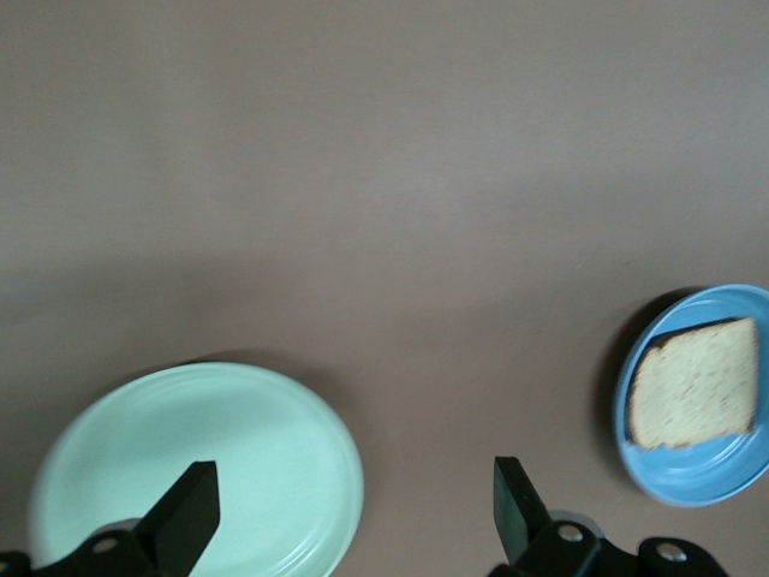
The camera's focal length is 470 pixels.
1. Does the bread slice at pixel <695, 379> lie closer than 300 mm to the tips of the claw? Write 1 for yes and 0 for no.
0
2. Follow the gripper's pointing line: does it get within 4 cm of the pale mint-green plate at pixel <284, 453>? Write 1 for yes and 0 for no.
0
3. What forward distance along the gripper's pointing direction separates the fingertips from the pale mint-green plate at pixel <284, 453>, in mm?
161 mm
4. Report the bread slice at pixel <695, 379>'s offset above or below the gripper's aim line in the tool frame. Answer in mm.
down by 34 mm
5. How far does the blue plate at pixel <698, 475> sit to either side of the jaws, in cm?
right by 29.2 cm
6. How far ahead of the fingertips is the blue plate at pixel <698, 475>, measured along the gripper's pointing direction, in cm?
24.6 cm
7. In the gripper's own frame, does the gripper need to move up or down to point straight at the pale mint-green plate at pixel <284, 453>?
down
